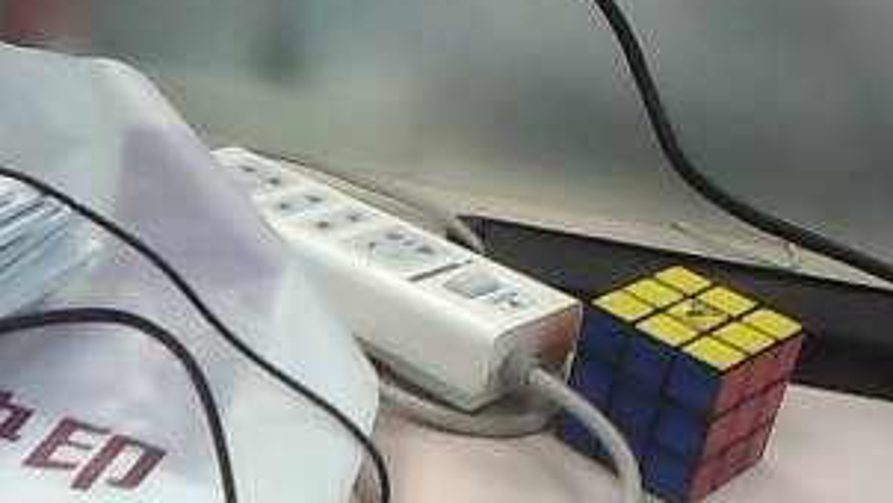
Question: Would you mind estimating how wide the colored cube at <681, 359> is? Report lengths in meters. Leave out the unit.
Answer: 0.079

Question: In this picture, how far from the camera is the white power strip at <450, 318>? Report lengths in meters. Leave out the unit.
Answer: 0.475

